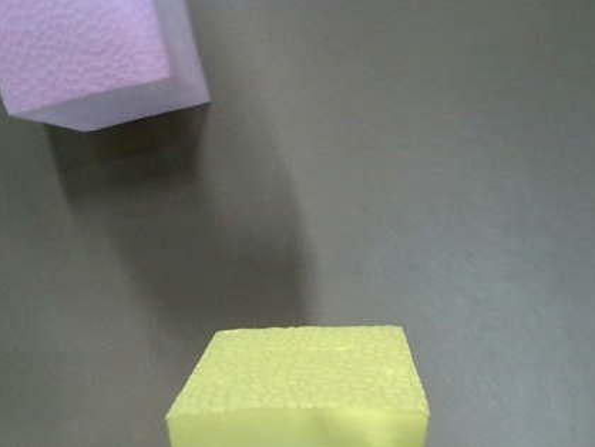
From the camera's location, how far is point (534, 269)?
0.255 metres

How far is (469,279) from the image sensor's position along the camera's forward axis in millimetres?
257

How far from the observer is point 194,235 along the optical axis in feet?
0.858

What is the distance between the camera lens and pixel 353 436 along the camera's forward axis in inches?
4.74

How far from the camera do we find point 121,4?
7.51 inches

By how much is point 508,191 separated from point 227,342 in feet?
0.525

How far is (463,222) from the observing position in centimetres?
25.5

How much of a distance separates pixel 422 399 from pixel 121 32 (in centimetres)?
15.1

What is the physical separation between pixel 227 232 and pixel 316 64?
0.285 ft

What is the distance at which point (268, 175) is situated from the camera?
25.8 cm

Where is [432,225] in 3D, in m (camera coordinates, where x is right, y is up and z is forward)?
(0.063, -0.001, 0.256)

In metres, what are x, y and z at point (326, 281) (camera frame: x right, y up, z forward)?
(0.014, -0.028, 0.260)

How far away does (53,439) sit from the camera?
0.888ft

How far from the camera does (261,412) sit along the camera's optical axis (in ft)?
0.394

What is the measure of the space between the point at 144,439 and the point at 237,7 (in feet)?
0.681

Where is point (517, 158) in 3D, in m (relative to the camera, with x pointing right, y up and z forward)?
(0.103, 0.030, 0.252)

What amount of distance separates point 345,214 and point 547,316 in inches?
4.34

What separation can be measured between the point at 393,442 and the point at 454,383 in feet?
0.502
